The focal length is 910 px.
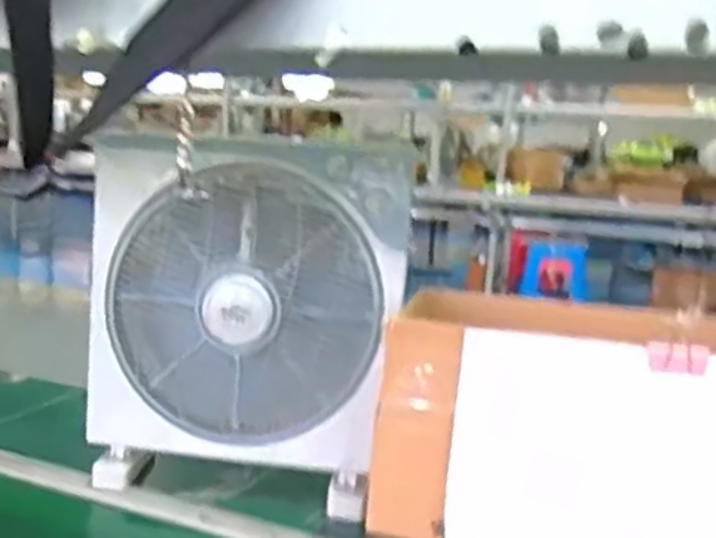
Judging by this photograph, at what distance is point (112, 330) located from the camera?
3.548 feet

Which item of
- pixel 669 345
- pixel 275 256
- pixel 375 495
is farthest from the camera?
pixel 275 256

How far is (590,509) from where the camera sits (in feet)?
2.92

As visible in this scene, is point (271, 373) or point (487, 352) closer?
point (487, 352)

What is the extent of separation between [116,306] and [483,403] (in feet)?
1.50

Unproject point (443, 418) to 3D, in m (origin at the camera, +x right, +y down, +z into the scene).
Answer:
(0.085, 0.152, 0.938)

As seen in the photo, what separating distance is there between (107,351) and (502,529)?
51.3cm

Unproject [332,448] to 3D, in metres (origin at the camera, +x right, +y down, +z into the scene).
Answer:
(-0.034, 0.230, 1.165)

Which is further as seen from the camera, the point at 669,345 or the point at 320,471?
the point at 320,471

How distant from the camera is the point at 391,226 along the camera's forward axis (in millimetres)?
1063

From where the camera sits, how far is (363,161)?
1.07 m

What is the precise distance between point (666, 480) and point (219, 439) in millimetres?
534

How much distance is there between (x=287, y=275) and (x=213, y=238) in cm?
9.9

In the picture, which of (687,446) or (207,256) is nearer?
(687,446)

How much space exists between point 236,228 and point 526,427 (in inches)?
15.85

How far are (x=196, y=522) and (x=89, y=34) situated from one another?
0.69 m

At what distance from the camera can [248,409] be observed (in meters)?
1.11

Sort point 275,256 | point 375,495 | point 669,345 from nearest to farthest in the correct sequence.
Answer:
point 669,345 → point 375,495 → point 275,256

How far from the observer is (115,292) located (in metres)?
1.08

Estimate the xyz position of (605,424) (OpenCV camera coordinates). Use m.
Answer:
(0.229, 0.147, 0.885)

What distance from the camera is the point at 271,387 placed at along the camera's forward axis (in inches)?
42.77

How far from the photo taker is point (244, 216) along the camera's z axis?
1.07 metres

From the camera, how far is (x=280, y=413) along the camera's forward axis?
1.11 m
